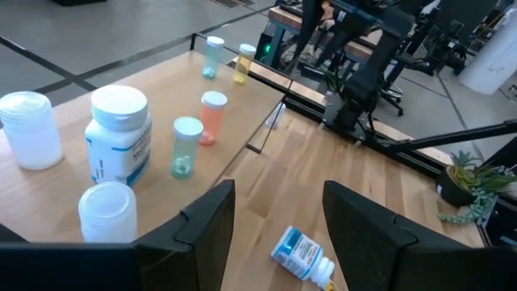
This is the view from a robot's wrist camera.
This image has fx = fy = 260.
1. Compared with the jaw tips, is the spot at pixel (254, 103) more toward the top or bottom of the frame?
top
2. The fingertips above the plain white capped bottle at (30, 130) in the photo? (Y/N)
N
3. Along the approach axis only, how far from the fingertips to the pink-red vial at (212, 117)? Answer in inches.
7.3 in
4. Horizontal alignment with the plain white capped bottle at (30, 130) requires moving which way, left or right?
left
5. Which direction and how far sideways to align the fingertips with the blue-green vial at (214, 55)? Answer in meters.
left: 0.084 m
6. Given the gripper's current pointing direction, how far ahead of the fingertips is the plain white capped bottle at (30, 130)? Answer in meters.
0.092 m
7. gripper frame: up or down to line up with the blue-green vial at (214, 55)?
up
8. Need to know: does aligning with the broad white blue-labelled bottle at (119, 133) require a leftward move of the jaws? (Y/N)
Y
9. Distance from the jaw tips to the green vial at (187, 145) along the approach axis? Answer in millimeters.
128 mm
